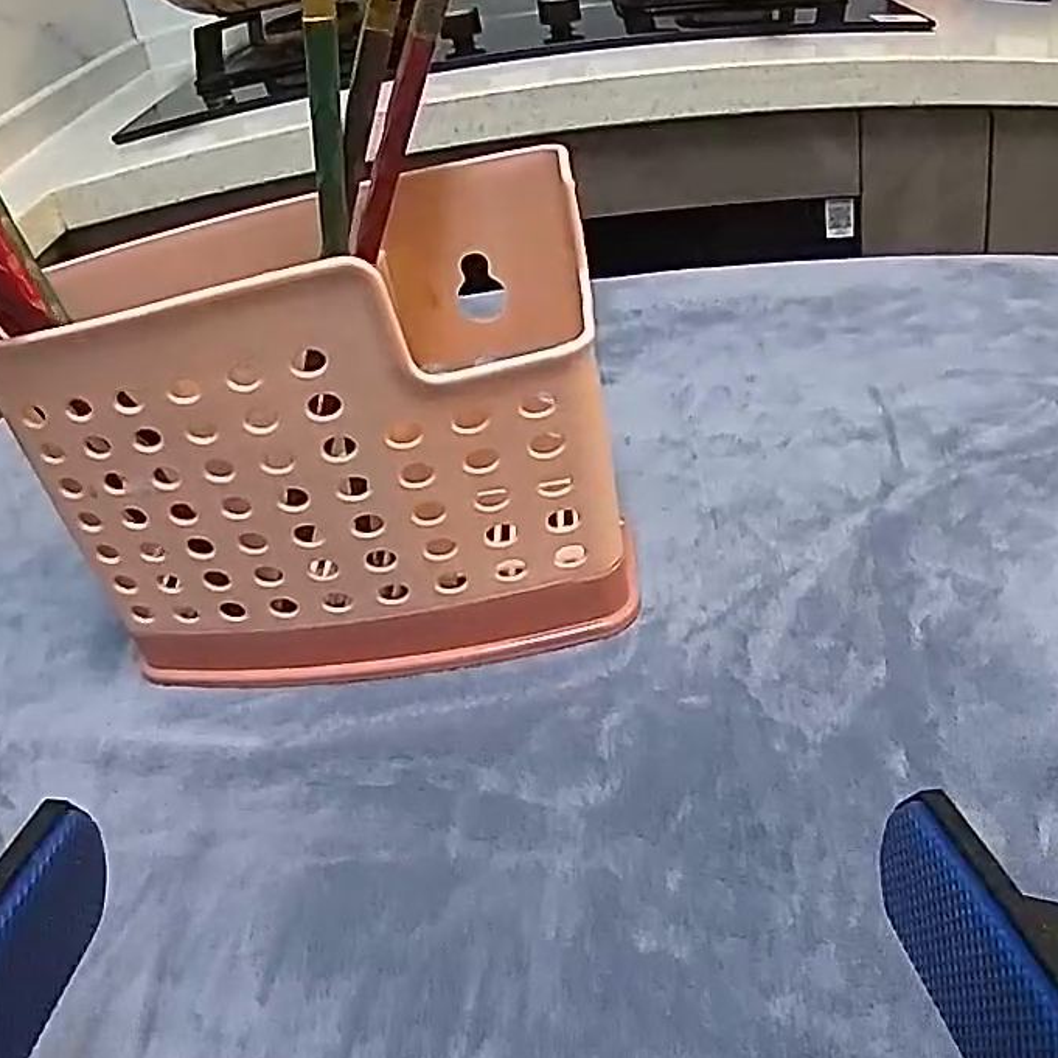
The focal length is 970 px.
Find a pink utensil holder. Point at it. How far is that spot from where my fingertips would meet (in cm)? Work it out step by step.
Where the fingertips would meet: at (503, 807), depth ≈ 12.9 cm
Pink utensil holder: at (311, 469), depth ≈ 27.3 cm
Ahead = object depth - fingertip depth = 27.3 - 12.9 = 14.4 cm
Right of the fingertips ≈ -5.4 cm
Down from the fingertips ≈ -5.7 cm
Straight-line distance = √(ahead² + right² + down²) = √(14.4² + (-5.4)² + (-5.7)²) = 16.4 cm
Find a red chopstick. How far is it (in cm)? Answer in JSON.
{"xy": [431, 20], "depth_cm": 24.0}
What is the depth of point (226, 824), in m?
0.285
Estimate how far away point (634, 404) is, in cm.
41.5
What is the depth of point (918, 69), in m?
0.633
